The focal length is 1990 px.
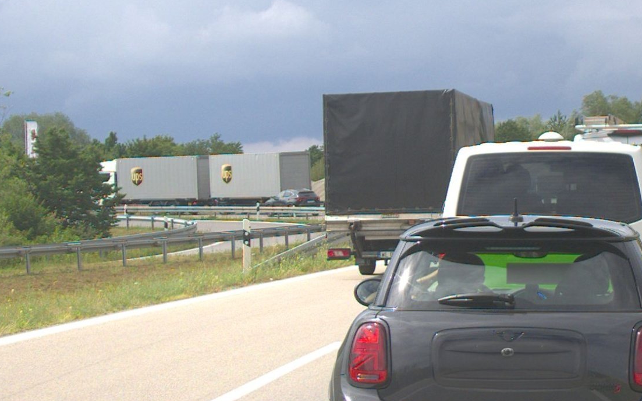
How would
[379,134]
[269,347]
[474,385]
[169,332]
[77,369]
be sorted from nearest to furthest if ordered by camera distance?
[474,385] → [77,369] → [269,347] → [169,332] → [379,134]

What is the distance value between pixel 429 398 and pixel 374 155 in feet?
83.7

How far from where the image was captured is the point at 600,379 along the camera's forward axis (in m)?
8.61

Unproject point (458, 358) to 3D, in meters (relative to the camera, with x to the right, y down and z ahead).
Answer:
(0.61, 0.69, 8.79)

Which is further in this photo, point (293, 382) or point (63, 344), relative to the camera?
point (63, 344)

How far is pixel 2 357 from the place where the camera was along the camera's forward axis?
19.1 m

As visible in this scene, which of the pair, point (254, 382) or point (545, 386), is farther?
point (254, 382)

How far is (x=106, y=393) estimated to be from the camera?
15.4 metres

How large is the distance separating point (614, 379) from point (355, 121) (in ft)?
84.7

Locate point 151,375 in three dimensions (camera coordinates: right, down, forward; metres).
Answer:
(-1.45, 1.49, 17.09)

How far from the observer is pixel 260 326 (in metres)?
23.0

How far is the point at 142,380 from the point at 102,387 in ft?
2.04

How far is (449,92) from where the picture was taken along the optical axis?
1342 inches

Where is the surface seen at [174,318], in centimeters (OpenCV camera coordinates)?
(-181, 145, 2455)

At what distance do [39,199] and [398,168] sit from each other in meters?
47.5

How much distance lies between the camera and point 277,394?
1529cm

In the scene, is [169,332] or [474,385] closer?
[474,385]

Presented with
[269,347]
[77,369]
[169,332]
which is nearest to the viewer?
[77,369]

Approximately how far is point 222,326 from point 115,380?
6660 millimetres

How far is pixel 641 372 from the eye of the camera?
342 inches

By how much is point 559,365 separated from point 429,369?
577 millimetres

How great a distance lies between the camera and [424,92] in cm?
3414

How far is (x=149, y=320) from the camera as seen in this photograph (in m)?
24.4
